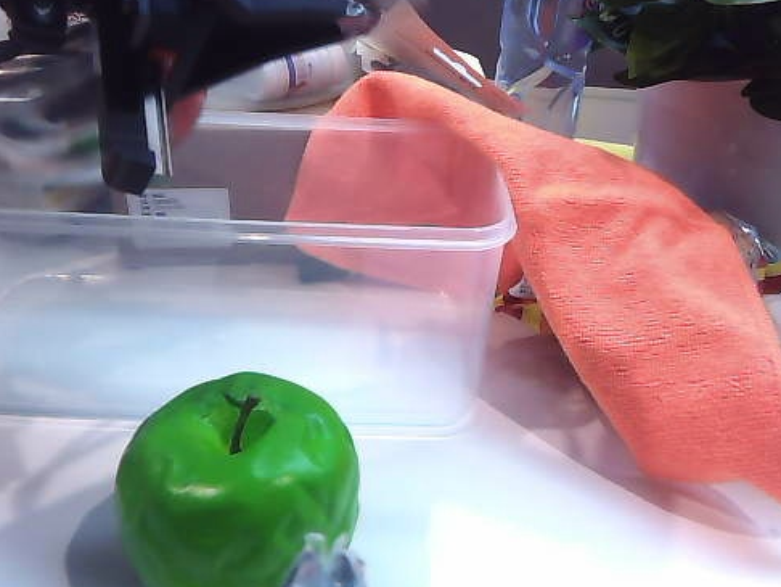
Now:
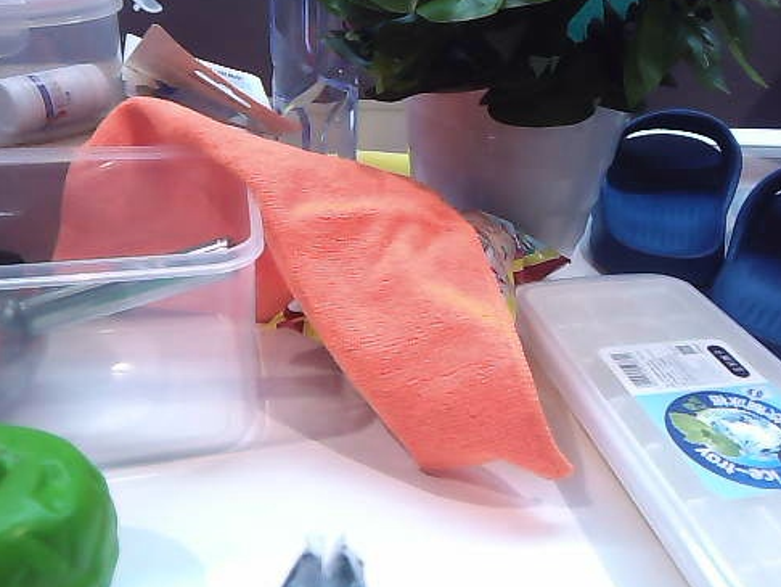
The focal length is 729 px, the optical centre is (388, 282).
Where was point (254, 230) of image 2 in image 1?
[504, 209]
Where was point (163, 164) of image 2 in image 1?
[397, 139]
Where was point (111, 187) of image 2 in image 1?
[345, 157]
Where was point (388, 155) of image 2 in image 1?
[608, 145]
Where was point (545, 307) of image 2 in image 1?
out of view
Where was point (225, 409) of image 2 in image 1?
[447, 386]
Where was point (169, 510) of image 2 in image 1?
[390, 477]
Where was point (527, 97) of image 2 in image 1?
out of view
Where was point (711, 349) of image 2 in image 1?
out of view
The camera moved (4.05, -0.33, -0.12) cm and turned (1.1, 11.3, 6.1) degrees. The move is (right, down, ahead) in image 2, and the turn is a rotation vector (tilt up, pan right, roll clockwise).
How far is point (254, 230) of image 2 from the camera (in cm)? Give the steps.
Same point in image 1: (504, 209)
Lens distortion: small
With the camera's turn undone = (504, 209) rotated by (-1.1, -11.3, -6.1) degrees = (352, 220)
Disparity in x = 352 - 254 = 98 px
Pixels from centre = 352 - 388 = -36 px
Depth = (focal length * move right - pixels from centre * move ahead) / disparity = (729 * 4.05 - (-36) * (-0.12)) / 98 = (2952.45 - 4.32) / 98 = 2948.13 / 98 = 30.1 cm
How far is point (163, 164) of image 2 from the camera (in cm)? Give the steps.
Same point in image 1: (397, 139)
Lens distortion: small
With the camera's turn undone = (397, 139) rotated by (-1.1, -11.3, -6.1) degrees = (237, 158)
Disparity in x = 237 - 163 = 74 px
Pixels from centre = 237 - 388 = -151 px
Depth = (focal length * move right - pixels from centre * move ahead) / disparity = (729 * 4.05 - (-151) * (-0.12)) / 74 = (2952.45 - 18.12) / 74 = 2934.33 / 74 = 39.7 cm
